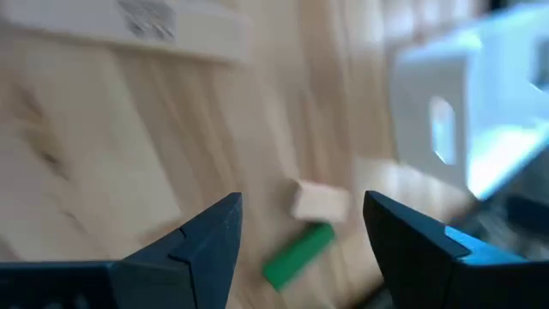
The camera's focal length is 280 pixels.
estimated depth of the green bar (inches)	10.0
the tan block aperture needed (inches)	1.3
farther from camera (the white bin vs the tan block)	white bin
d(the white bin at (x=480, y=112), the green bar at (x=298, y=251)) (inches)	12.3
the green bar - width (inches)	1.0
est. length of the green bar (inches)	3.1
